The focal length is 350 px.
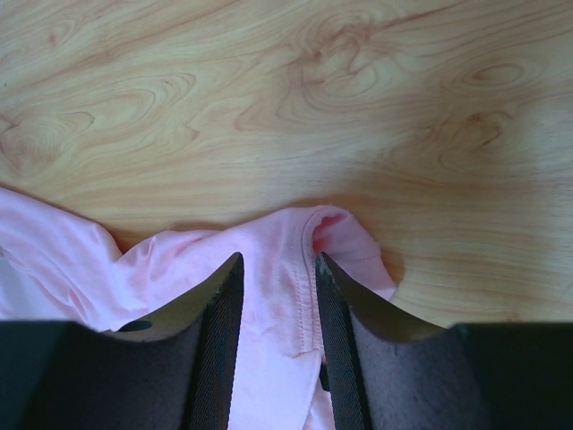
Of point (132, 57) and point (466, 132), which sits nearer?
point (466, 132)

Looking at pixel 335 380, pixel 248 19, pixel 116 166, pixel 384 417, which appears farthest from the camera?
pixel 116 166

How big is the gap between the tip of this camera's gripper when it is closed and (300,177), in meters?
0.039

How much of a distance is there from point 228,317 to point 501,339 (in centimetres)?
8.3

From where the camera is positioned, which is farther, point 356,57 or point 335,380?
point 356,57

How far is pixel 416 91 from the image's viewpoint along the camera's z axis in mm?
124

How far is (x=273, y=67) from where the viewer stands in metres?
0.148

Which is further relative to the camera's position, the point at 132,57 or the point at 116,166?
the point at 116,166

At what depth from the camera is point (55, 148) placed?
0.841 ft

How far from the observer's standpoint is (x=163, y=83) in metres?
0.182

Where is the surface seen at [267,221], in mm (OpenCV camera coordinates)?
(-7, 4, 164)

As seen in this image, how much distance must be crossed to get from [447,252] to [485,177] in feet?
0.108

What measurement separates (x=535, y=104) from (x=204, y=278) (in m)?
0.166

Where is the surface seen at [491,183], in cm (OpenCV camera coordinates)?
(7.4, -1.1, 12.1)

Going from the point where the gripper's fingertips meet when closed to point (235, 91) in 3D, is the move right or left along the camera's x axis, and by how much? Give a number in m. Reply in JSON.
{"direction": "left", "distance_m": 0.021}

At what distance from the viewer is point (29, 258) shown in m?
0.314

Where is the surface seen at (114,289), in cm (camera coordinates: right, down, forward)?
(-12.3, 5.6, 25.2)

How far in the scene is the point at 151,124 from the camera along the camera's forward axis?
0.646 ft

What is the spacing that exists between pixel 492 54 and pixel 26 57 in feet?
0.920

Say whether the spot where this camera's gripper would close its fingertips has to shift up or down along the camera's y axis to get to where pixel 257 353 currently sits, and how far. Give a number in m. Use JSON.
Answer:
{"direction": "down", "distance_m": 0.057}

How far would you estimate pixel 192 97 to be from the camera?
17.5cm

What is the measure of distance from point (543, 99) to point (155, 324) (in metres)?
0.128

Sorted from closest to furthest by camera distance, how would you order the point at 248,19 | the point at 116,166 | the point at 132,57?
the point at 248,19
the point at 132,57
the point at 116,166

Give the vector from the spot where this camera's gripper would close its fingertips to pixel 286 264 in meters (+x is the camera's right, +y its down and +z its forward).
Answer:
(0.003, 0.003, 0.008)

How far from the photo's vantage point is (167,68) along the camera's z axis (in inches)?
6.99

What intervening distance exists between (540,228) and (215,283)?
0.112m

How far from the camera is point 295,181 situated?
16.2 centimetres
